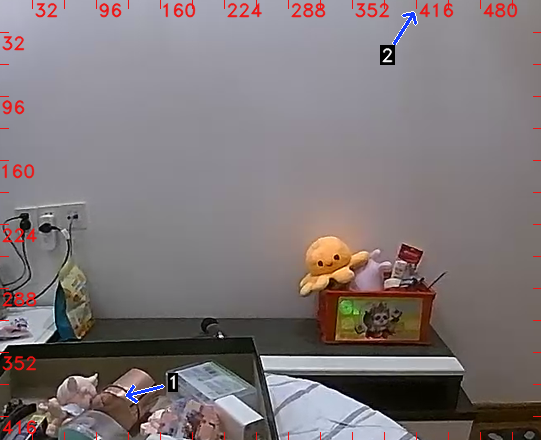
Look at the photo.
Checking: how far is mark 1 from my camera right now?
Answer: roughly 43 cm
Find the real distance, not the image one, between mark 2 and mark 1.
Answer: roughly 150 cm
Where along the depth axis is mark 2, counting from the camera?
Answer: roughly 151 cm
